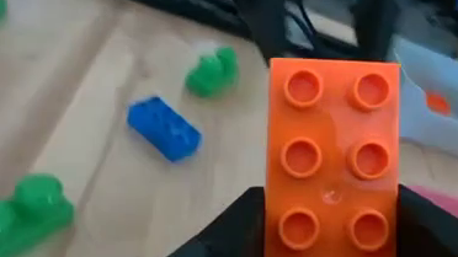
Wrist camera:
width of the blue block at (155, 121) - 3.2 cm
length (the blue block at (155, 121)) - 6.6 cm
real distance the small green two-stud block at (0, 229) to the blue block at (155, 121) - 14.8 cm
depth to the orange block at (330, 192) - 9.5 cm
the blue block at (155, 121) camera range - 34.5 cm
